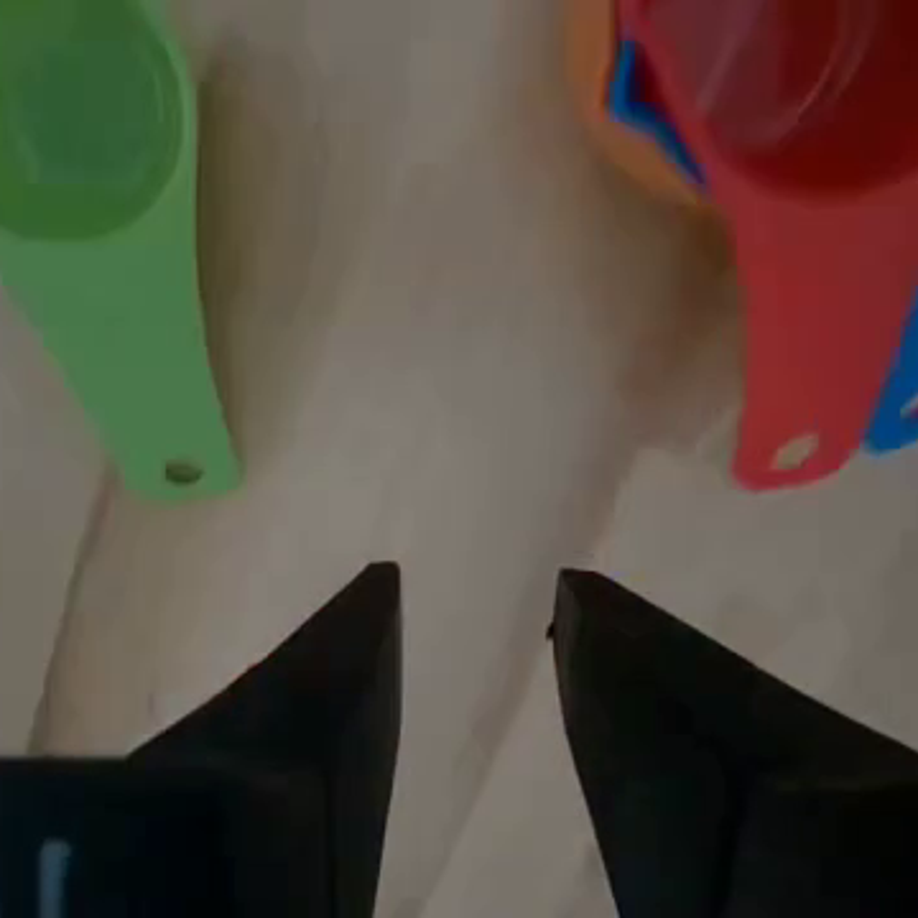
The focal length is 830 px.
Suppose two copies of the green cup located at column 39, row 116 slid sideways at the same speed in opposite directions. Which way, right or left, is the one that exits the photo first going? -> left
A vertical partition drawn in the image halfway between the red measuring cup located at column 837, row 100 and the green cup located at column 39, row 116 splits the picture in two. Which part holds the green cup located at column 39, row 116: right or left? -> left
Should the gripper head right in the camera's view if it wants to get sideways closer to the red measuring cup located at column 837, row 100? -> yes
